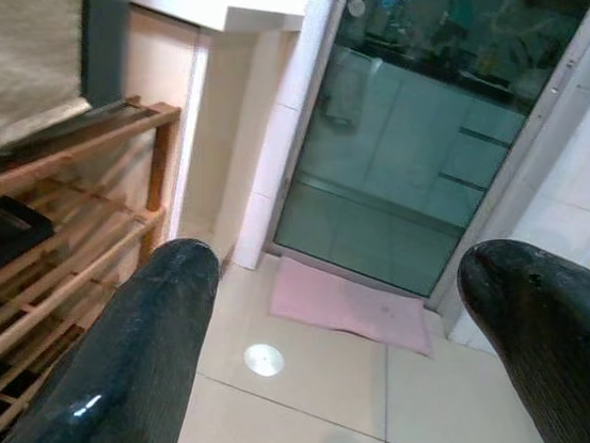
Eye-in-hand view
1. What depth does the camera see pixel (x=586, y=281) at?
Approx. 71 mm
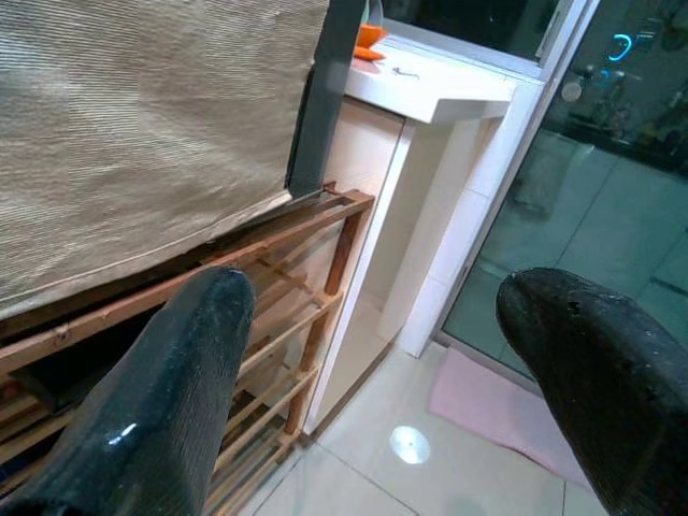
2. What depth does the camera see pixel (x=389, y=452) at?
Approx. 987 mm
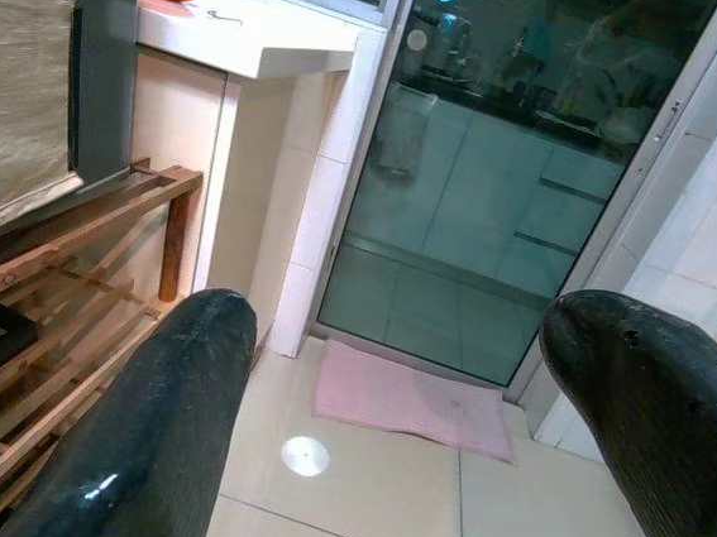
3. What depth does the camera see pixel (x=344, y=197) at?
Approx. 1220 mm
